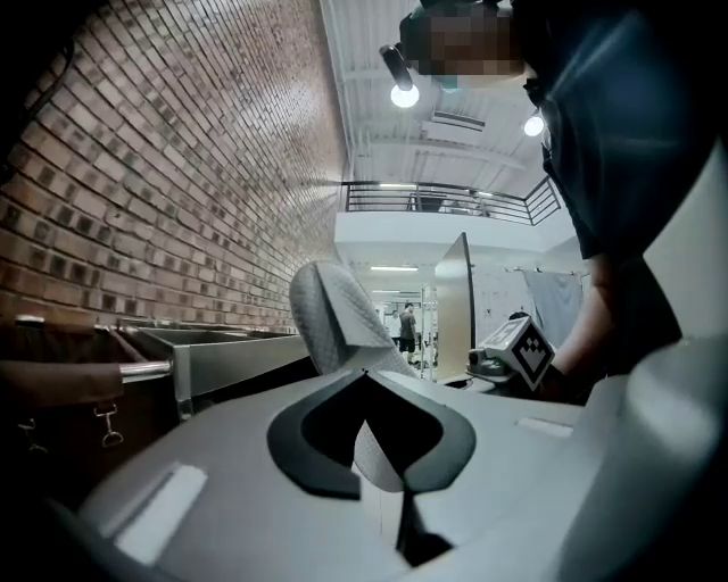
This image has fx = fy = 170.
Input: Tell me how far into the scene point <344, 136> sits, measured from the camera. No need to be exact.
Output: 10 ft.
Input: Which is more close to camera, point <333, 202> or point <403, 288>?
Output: Point <333, 202>.
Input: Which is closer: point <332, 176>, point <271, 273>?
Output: Point <271, 273>.
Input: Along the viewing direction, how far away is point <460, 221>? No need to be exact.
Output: 9 ft.
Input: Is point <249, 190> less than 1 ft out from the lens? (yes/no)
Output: No.
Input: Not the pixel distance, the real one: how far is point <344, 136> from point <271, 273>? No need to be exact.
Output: 12 ft.
